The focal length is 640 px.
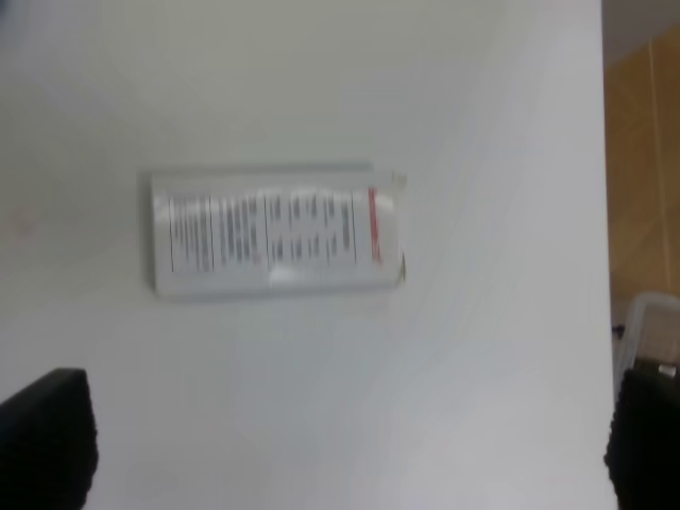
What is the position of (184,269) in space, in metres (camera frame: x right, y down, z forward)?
(-0.092, 0.006, 0.385)

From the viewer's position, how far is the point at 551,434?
433 millimetres

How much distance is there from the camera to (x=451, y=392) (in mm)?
426

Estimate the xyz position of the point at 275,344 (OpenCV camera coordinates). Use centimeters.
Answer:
(-4.0, 5.5, 41.3)

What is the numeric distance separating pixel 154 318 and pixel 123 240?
5.3 centimetres

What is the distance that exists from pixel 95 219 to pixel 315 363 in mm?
166

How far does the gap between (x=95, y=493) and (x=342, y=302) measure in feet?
0.621

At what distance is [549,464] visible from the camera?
43.0cm

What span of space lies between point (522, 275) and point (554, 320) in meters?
0.037

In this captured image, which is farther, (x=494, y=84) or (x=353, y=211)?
(x=494, y=84)

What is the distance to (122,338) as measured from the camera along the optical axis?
0.400 meters

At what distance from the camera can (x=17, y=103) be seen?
405mm

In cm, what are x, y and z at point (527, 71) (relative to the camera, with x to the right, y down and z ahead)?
(13.5, -13.3, 45.8)

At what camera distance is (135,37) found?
16.53 inches

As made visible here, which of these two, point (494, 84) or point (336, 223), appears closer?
point (336, 223)

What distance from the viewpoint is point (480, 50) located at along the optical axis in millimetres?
455

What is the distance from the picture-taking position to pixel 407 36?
448 mm

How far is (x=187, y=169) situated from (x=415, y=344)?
0.189 metres

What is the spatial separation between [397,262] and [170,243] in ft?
0.460

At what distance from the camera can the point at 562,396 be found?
0.437 metres
